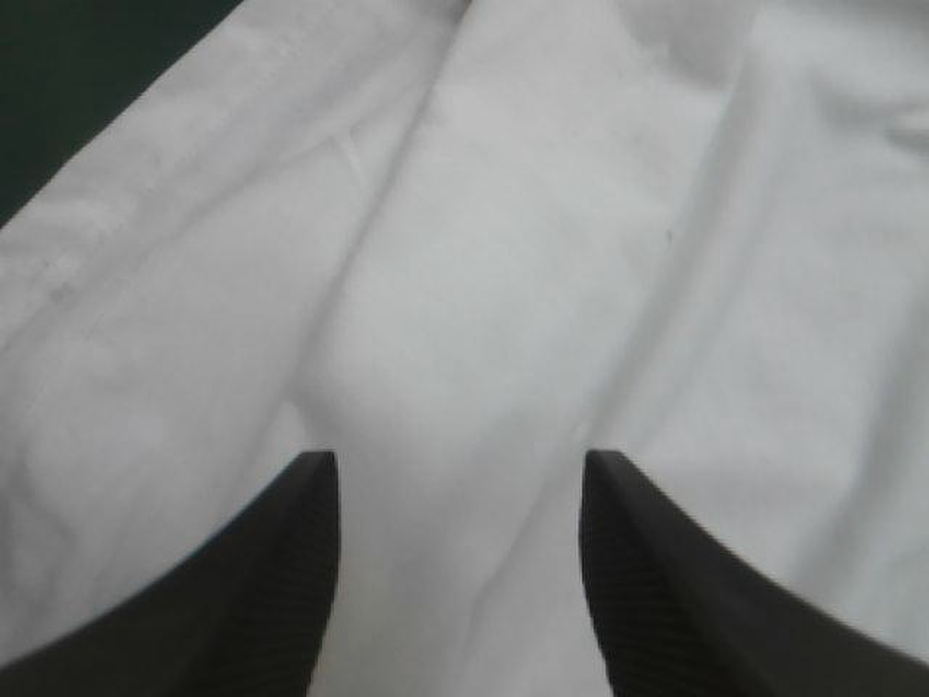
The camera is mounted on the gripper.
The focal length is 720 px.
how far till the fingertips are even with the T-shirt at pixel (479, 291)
Around 5.9 centimetres to go.
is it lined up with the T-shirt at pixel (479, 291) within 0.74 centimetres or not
Nope.
